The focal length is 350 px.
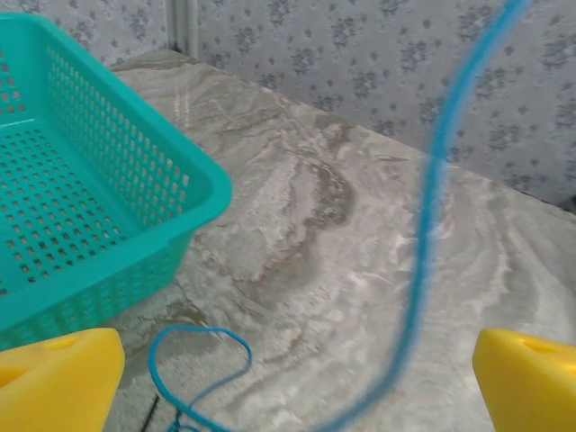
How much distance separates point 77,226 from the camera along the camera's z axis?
30.7 centimetres

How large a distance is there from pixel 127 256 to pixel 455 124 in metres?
0.537

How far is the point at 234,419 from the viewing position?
8.96 inches

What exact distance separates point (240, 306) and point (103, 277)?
0.136m

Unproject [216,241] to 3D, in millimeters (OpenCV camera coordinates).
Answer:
(-71, 23, 330)

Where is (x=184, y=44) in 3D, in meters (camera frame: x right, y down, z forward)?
(-0.207, -0.328, 0.669)

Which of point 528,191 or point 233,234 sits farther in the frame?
point 528,191

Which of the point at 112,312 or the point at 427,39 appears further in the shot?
the point at 427,39

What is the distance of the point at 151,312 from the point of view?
10.58 inches

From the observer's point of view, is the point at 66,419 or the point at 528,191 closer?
the point at 66,419

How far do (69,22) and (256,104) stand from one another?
0.903 feet

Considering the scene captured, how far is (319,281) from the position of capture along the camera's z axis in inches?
12.57

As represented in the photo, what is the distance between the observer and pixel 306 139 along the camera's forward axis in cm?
48.4

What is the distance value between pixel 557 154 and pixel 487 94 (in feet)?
0.451

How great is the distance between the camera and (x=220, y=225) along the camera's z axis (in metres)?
0.345

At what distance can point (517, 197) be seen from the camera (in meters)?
0.480

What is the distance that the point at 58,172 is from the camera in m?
0.350
